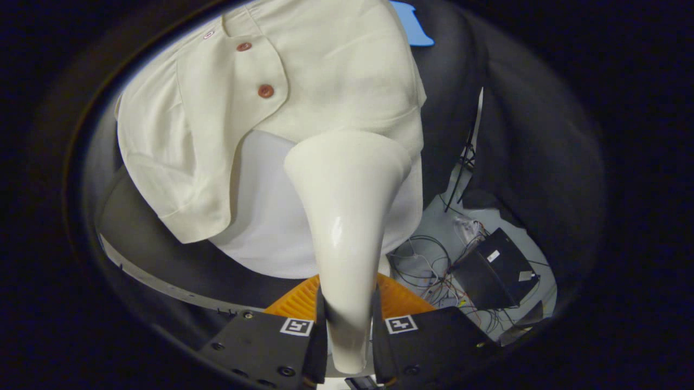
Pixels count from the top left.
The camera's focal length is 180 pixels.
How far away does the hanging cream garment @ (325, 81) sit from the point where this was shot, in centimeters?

about 12 centimeters

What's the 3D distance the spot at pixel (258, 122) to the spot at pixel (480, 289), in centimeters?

about 88 centimeters

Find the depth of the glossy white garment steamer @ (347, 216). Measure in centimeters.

about 10 centimeters

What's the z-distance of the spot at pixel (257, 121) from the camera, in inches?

about 5 inches

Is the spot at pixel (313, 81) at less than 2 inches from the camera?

no

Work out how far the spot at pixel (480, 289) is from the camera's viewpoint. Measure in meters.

about 0.50 meters

